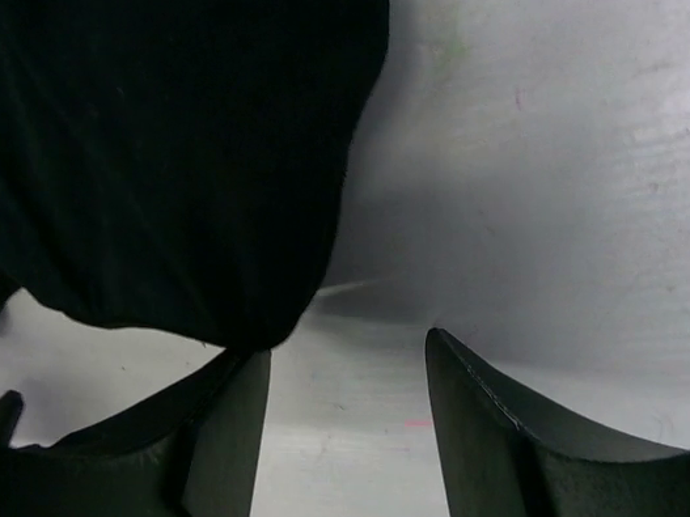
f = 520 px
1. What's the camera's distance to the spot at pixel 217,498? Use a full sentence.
The camera sees the spot at pixel 217,498 at a depth of 9.2 cm.
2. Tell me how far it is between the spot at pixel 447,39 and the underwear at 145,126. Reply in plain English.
Straight-line distance, the spot at pixel 447,39 to the underwear at 145,126: 7.1 cm.
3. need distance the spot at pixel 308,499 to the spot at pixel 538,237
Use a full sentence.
The Euclidean distance from the spot at pixel 308,499 to the spot at pixel 538,237 measures 14.1 cm.
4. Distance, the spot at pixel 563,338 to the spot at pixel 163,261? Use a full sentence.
The spot at pixel 563,338 and the spot at pixel 163,261 are 10.4 cm apart.
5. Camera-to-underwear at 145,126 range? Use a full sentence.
The z-distance from the camera to the underwear at 145,126 is 11.8 cm.
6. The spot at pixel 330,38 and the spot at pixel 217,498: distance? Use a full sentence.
The distance from the spot at pixel 330,38 to the spot at pixel 217,498 is 9.4 cm.
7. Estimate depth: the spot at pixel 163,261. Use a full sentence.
From the lens, the spot at pixel 163,261 is about 12.5 cm away.
